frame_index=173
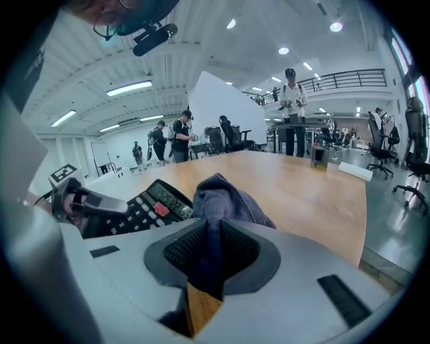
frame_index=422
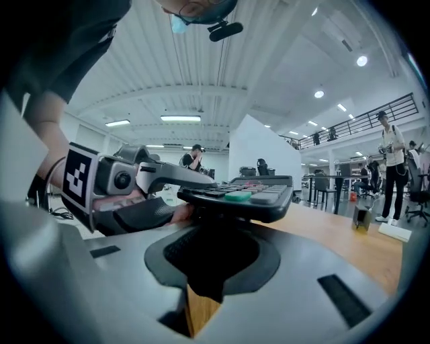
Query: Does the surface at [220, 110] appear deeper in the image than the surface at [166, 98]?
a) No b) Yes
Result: b)
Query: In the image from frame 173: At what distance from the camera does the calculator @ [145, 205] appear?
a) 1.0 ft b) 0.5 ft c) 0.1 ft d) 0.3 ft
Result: b)
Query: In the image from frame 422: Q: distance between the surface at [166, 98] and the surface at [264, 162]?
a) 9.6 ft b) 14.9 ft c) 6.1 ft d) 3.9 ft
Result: a)
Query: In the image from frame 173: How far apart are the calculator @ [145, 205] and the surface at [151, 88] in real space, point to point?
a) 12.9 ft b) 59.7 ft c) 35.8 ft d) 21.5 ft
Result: a)
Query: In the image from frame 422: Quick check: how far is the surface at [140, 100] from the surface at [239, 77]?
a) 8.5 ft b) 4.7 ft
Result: a)
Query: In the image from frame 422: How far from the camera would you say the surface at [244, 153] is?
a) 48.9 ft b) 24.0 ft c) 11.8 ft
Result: c)
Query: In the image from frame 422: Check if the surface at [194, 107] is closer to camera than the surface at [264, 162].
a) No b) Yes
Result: a)
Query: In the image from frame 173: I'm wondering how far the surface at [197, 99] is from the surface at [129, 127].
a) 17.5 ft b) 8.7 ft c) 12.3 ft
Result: c)
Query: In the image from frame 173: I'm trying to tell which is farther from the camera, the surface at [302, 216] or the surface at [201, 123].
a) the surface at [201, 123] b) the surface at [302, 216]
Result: a)
